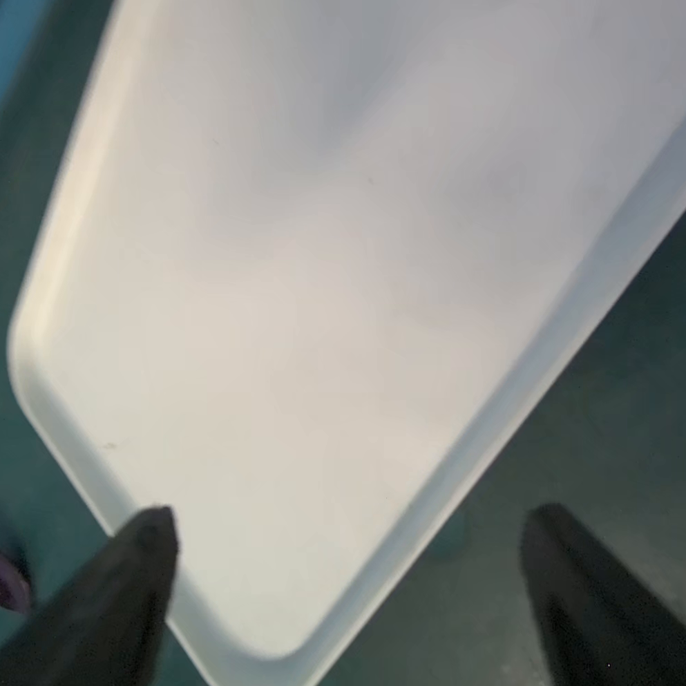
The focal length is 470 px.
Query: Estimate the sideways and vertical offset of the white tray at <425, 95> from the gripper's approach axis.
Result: Right: 1.0 inches, up: 2.7 inches
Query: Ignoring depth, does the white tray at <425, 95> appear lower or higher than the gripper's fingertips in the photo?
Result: Higher
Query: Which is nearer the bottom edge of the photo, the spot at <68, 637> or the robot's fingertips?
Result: The spot at <68, 637>
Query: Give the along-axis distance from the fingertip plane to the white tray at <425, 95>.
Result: About 4.3 inches
